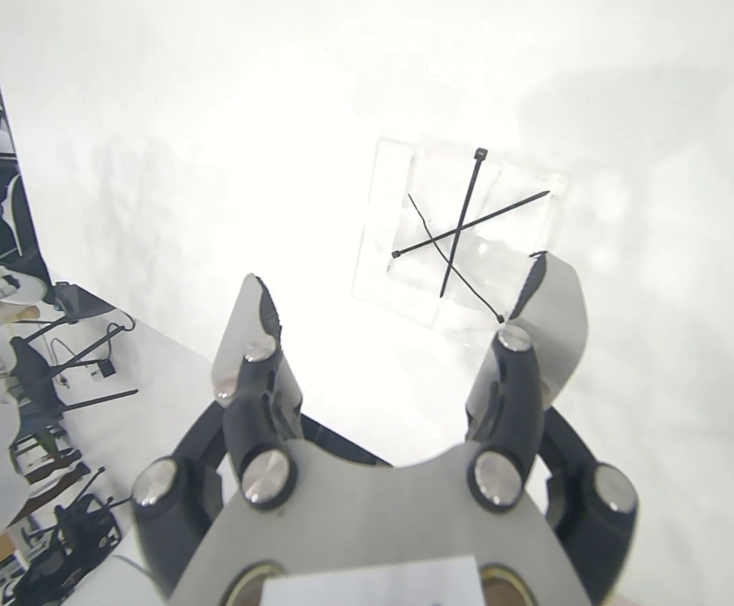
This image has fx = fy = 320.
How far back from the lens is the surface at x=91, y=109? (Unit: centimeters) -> 34.1
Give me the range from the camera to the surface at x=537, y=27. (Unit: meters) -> 0.128
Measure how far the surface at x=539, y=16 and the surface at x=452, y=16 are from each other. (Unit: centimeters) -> 4.5
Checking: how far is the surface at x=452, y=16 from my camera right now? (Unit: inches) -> 5.7
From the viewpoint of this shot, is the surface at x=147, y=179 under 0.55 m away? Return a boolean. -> True
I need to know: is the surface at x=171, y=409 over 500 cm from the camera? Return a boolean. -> False
